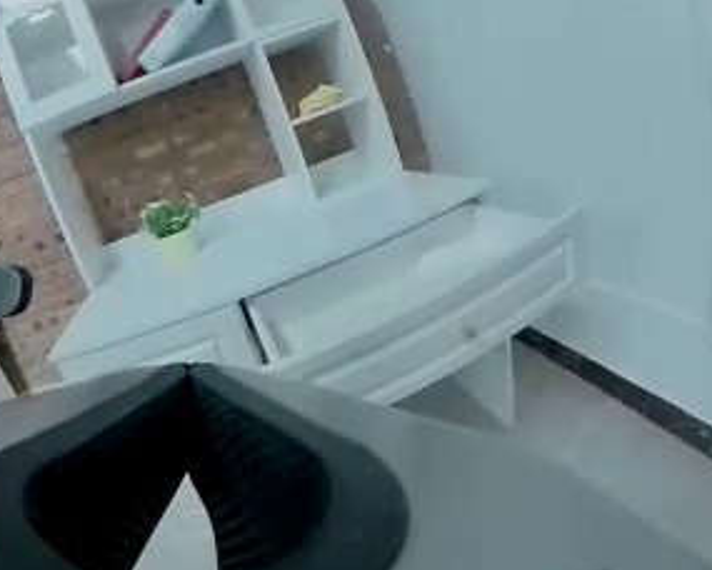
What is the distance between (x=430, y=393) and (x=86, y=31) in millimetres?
1582

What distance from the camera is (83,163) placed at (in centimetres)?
99.5

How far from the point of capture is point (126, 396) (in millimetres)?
85

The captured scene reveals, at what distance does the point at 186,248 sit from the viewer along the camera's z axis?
3.163 ft

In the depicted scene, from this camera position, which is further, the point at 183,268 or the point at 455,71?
the point at 455,71

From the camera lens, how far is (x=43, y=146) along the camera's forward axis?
759 mm

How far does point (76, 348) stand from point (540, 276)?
33.61 inches

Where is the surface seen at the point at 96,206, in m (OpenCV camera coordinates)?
(-0.874, -0.243, 1.063)

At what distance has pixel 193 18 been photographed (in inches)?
30.29

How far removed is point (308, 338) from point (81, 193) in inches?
37.69

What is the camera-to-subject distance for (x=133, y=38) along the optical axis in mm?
871

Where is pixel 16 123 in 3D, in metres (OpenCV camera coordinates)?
(-1.125, -0.516, 0.839)

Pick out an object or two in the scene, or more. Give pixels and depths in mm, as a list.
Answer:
- drawer (428, 271): 868 mm

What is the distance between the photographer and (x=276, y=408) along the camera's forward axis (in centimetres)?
9.2

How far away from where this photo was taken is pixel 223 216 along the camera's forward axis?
3.861 feet

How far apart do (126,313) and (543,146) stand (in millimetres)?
1137

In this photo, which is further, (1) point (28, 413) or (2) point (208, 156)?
(2) point (208, 156)

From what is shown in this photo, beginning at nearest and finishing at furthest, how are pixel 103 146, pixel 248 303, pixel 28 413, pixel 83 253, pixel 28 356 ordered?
pixel 28 413 < pixel 248 303 < pixel 83 253 < pixel 103 146 < pixel 28 356
